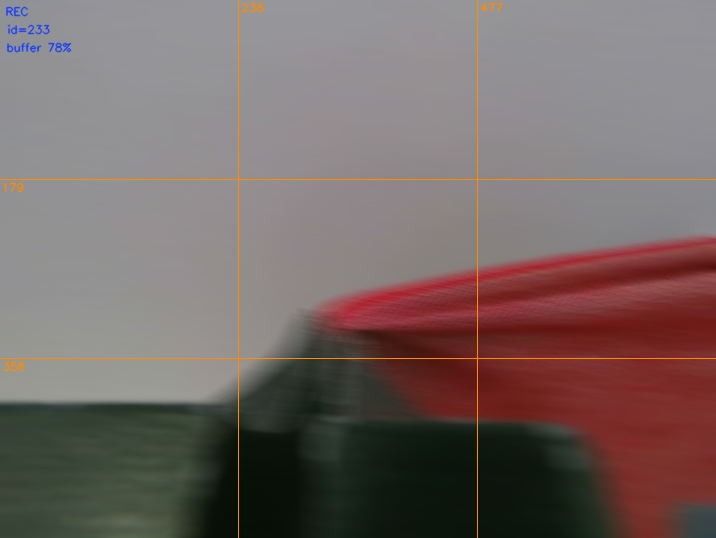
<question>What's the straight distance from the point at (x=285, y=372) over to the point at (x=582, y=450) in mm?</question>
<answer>72 mm</answer>
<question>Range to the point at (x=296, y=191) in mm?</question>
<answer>256 mm</answer>
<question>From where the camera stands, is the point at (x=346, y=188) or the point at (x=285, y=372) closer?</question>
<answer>the point at (x=285, y=372)</answer>
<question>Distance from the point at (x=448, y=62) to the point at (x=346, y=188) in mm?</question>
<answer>92 mm</answer>
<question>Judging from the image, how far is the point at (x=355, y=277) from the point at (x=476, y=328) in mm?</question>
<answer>167 mm</answer>
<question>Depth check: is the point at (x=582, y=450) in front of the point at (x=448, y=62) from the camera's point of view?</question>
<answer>yes</answer>
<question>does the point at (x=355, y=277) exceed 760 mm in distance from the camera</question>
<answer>no</answer>
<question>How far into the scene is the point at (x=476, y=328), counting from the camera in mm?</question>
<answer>157 mm</answer>
